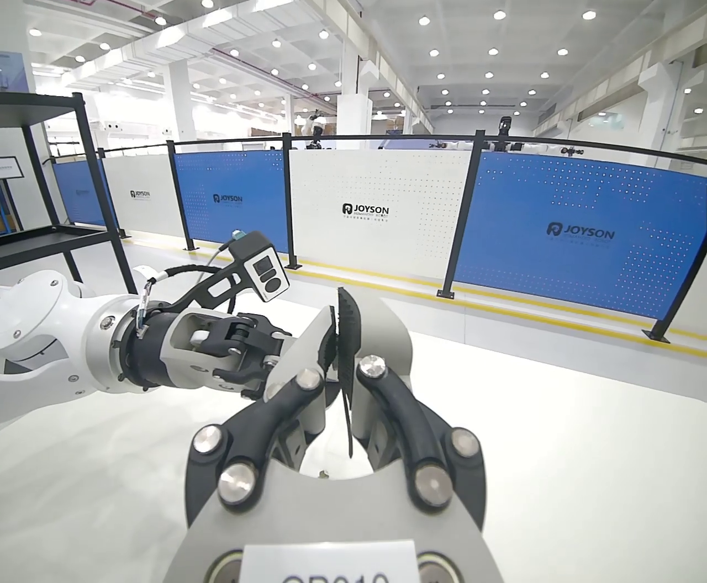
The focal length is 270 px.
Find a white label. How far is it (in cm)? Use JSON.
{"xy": [391, 561], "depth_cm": 4.6}
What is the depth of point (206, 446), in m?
0.067
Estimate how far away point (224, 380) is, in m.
0.179
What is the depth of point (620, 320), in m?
1.793
